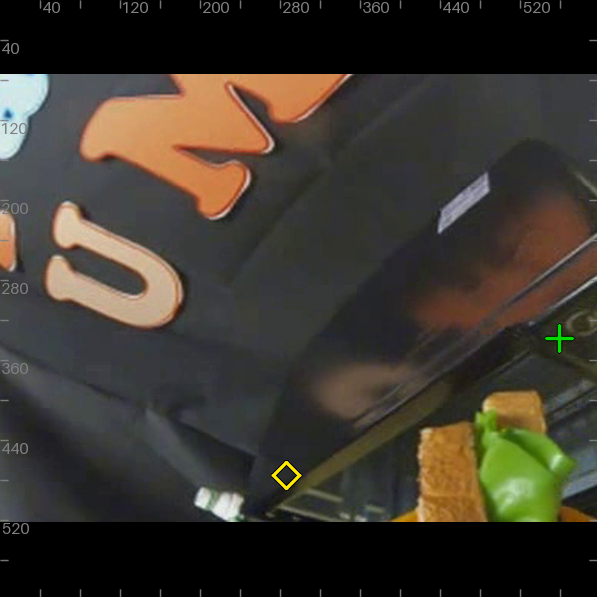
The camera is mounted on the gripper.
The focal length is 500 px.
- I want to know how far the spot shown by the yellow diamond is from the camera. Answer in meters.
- 0.309 m.
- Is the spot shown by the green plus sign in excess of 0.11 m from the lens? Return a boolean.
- True
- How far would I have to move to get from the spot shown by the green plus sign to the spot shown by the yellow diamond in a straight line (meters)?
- 0.215 m.
